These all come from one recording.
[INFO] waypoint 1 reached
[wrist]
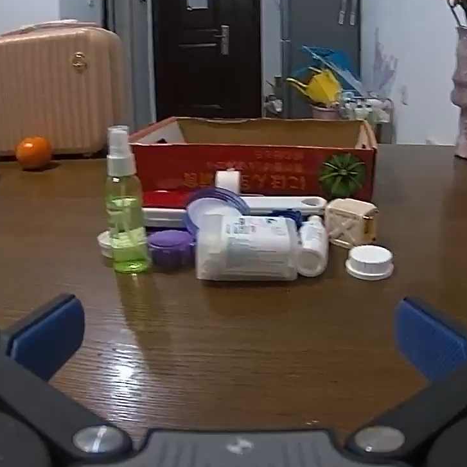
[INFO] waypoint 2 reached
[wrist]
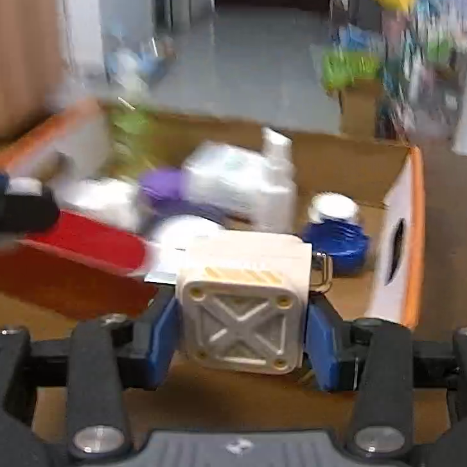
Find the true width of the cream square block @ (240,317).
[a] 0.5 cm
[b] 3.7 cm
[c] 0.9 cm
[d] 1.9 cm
[b]
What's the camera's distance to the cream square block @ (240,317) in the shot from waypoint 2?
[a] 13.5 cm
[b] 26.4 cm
[a]
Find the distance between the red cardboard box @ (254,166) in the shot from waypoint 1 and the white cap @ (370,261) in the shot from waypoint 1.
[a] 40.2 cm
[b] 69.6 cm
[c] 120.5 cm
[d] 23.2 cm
[d]
